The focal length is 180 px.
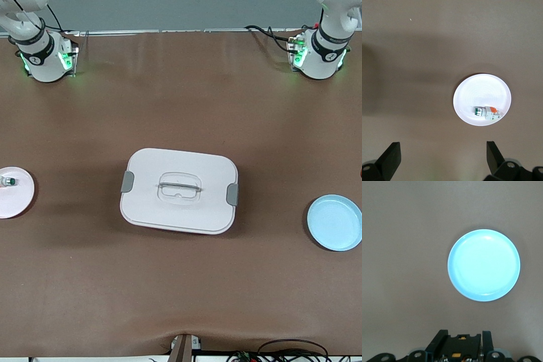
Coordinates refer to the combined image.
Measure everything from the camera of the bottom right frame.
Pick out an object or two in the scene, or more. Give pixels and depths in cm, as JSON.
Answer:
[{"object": "blue plate", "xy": [484, 266], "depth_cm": 47.6}]

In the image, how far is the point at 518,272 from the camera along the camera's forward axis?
44.6 centimetres

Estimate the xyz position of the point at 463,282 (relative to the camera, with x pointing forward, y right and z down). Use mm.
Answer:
(491, 31, 30)

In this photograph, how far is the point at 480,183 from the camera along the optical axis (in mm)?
455

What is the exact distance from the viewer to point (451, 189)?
0.470 m

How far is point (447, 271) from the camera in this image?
50.1 centimetres

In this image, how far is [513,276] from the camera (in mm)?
459

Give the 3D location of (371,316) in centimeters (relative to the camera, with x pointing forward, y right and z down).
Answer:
(56.3, -23.6, 13.3)

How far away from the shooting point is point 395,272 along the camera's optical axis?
20.84 inches

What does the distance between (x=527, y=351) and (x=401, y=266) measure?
0.431 m

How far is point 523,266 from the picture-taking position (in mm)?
461

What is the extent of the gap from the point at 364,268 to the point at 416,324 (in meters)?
0.219

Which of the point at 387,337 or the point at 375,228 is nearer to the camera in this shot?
the point at 375,228

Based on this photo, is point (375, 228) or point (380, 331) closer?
point (375, 228)

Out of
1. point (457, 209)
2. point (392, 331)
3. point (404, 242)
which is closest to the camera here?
point (457, 209)

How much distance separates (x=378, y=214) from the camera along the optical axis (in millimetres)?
515

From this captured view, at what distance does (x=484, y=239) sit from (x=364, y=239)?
0.329 metres

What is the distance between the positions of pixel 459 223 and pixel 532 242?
0.196 meters
